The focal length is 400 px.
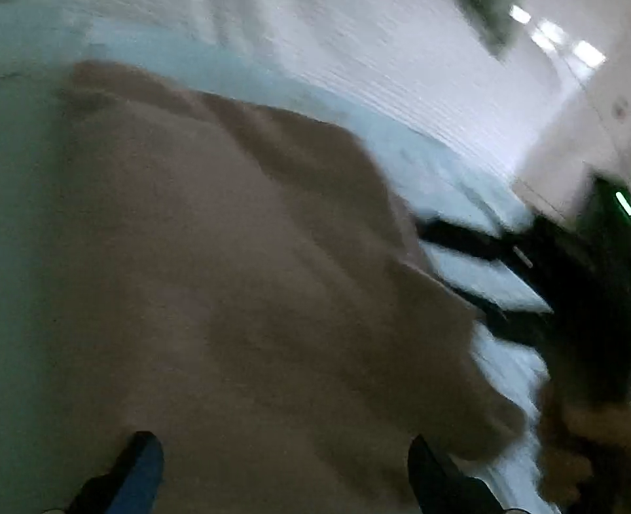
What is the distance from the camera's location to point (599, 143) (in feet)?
4.29

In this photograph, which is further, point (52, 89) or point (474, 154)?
point (474, 154)

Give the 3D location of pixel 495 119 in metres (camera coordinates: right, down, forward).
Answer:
(0.362, -0.289, 0.733)

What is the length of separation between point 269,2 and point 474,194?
402 mm

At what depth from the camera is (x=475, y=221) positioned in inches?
20.45

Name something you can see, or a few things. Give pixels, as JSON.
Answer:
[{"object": "green light", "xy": [624, 200]}]

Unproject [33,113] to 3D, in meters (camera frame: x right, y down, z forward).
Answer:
(-0.189, -0.110, 0.219)

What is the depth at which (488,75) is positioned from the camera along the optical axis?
0.66 m

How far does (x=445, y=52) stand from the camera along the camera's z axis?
0.58 m

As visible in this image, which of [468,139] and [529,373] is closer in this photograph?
[529,373]

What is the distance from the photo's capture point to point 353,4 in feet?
1.53

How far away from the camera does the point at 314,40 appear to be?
0.48m

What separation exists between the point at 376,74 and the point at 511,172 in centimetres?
48.6

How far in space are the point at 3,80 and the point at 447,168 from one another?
1.895ft

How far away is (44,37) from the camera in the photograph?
0.27m

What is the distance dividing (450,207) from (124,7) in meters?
0.45

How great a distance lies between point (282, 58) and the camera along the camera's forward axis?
0.48m

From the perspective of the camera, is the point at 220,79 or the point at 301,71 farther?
the point at 301,71
